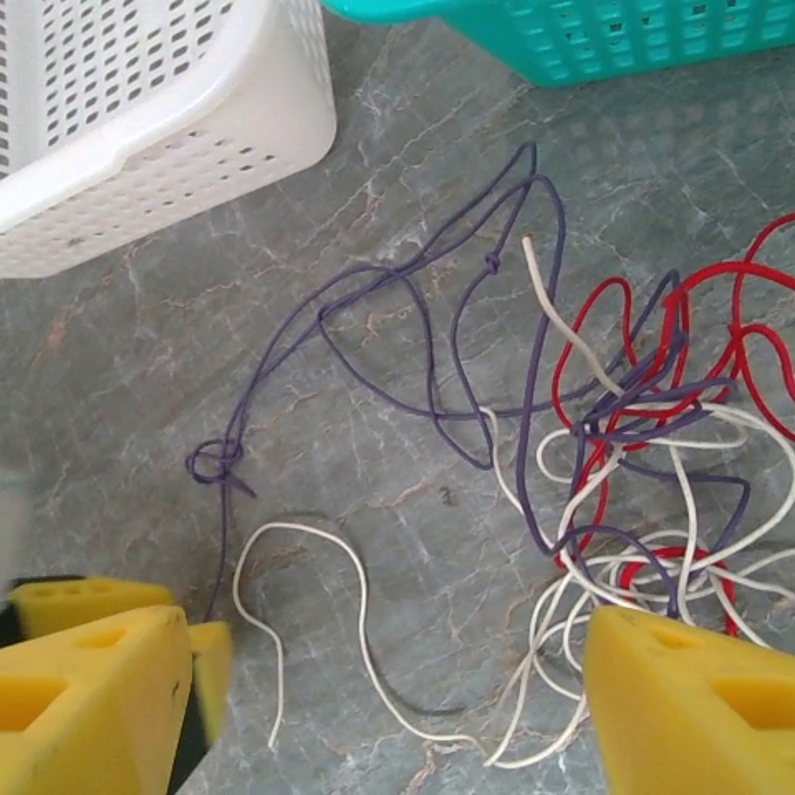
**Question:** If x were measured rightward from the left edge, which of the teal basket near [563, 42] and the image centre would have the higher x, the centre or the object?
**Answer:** the object

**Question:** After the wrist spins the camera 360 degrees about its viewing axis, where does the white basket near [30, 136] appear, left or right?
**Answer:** left

